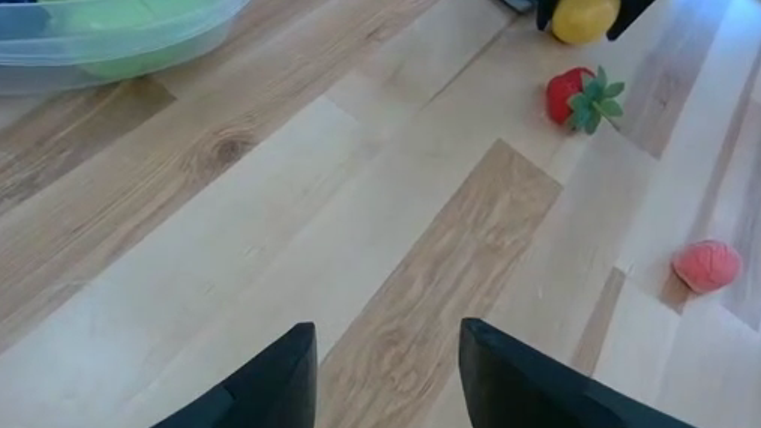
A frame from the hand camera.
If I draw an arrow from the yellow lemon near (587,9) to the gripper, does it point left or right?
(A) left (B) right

(A) left

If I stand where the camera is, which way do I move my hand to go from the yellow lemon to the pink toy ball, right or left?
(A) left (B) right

(B) right

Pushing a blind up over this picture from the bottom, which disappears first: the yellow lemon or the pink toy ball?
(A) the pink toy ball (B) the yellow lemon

(A) the pink toy ball

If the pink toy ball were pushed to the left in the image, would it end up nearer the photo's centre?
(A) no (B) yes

(B) yes

